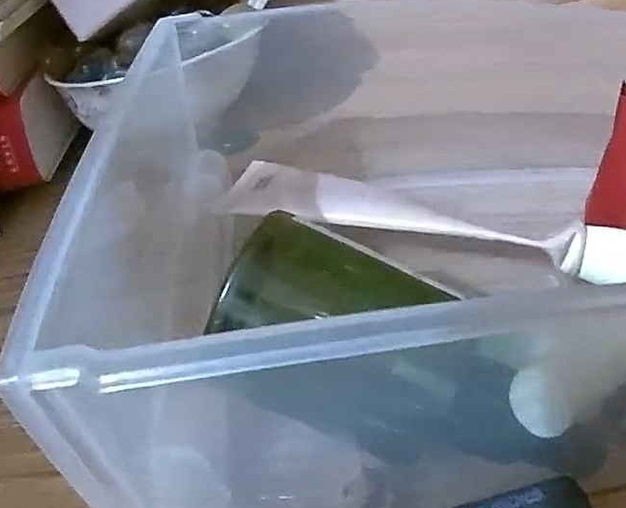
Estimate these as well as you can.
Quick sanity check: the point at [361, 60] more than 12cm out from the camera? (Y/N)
Y
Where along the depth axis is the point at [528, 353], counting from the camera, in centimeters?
8.5cm
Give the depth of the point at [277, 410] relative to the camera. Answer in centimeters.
8.8cm
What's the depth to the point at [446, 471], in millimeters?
112mm
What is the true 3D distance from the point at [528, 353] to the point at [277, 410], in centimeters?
3.9cm
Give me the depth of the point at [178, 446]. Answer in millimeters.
92mm
